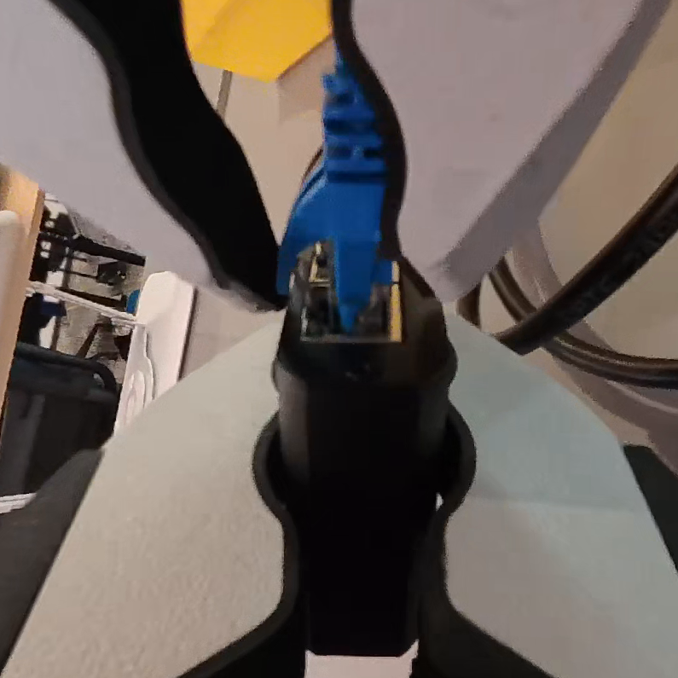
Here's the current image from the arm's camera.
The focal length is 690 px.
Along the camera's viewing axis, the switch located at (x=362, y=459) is 85 mm out.
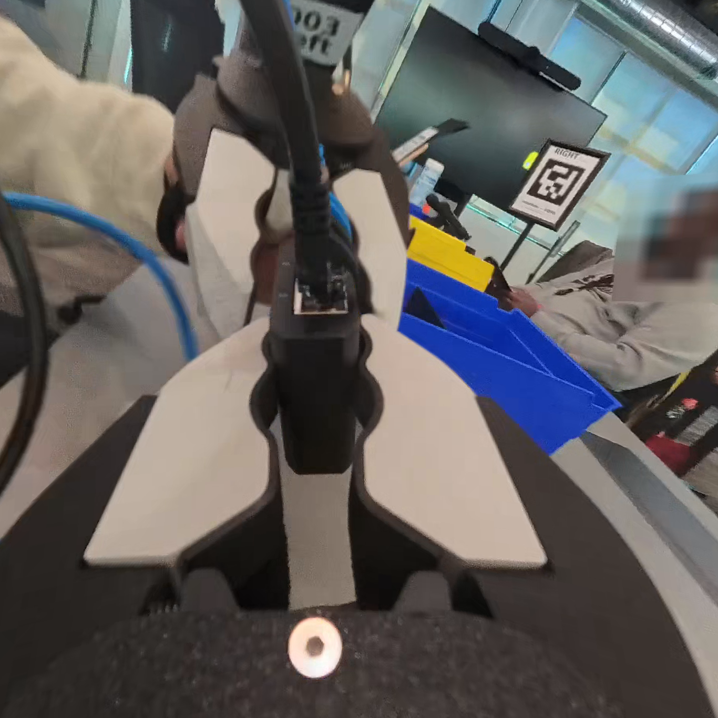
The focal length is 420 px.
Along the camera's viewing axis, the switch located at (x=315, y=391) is 101 mm out.
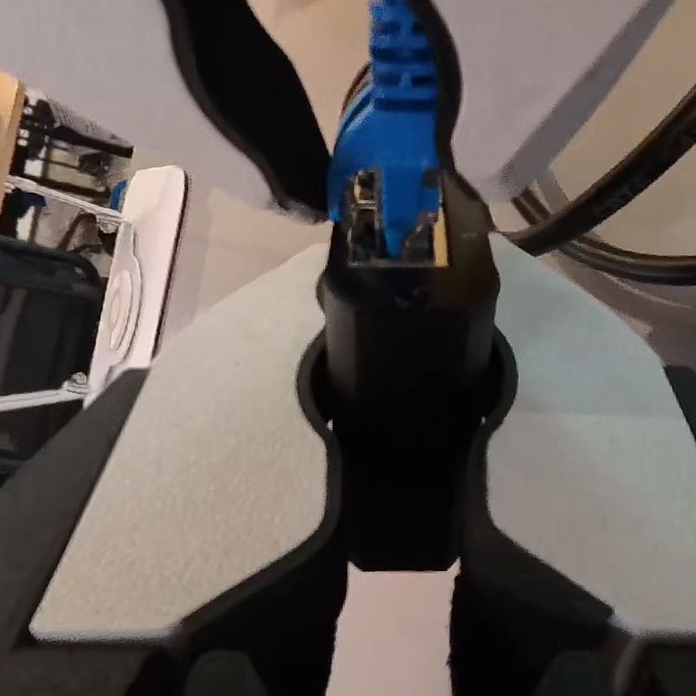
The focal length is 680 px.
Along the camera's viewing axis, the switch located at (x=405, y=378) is 82 mm out.
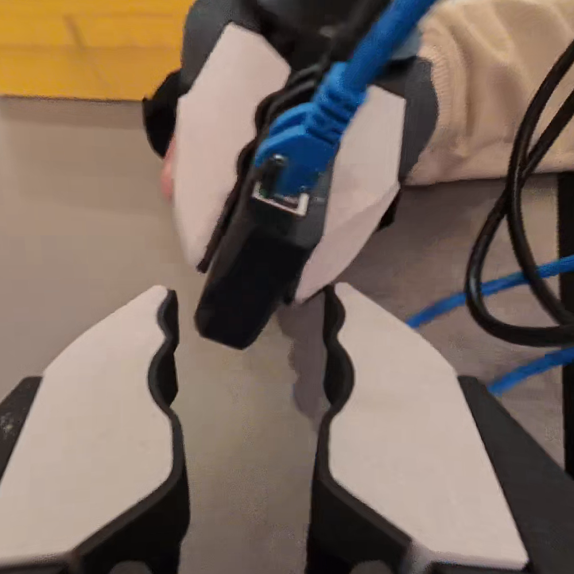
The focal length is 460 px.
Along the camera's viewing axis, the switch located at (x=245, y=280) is 120 mm out.
